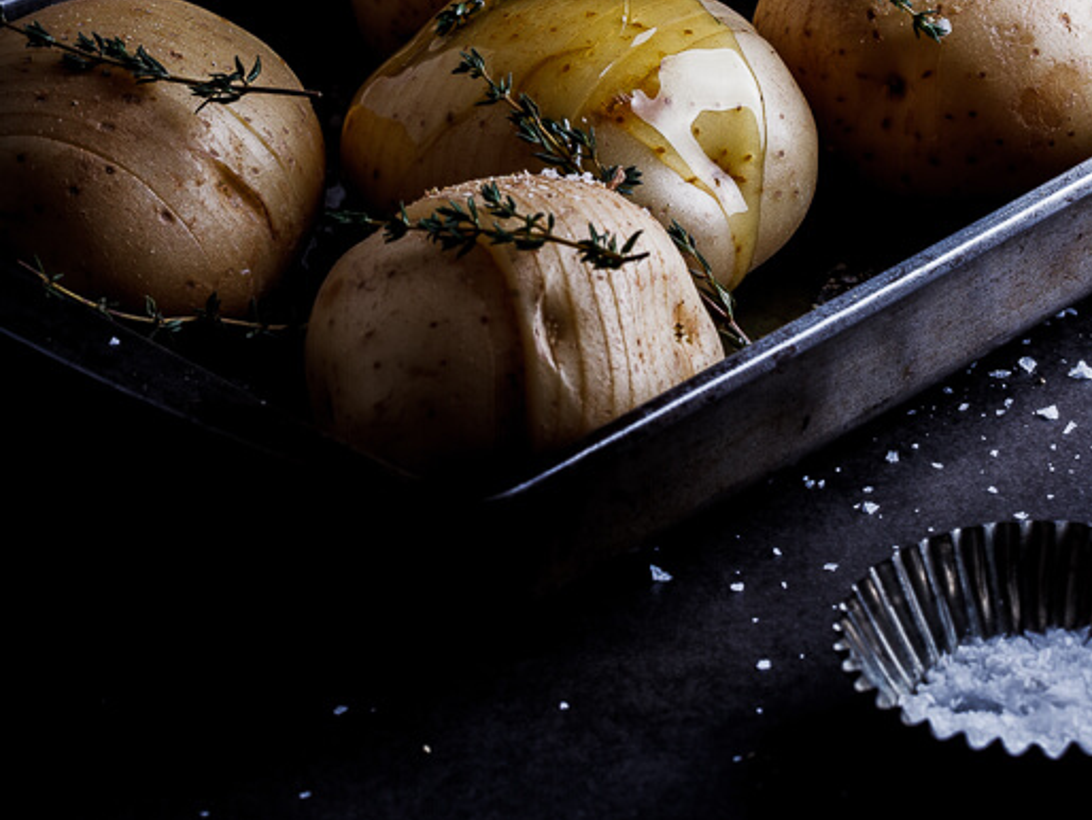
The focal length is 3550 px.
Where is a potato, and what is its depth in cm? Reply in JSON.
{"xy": [615, 88], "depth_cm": 67.8}
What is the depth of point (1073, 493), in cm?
65.9
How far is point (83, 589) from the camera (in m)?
0.637
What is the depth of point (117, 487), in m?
0.649
